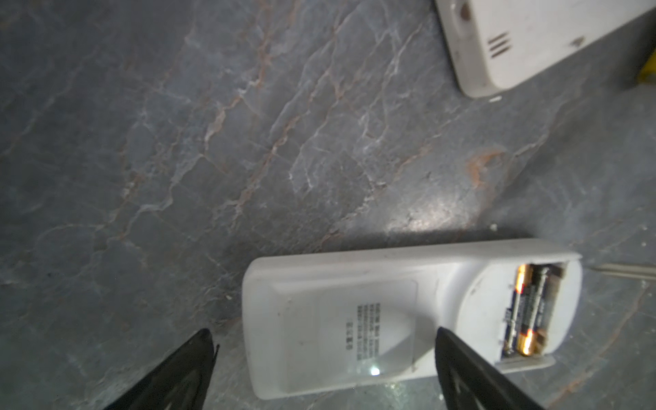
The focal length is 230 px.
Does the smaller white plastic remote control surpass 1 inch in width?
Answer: Yes
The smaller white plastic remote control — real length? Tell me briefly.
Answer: Physically, the smaller white plastic remote control is about 6 inches in length.
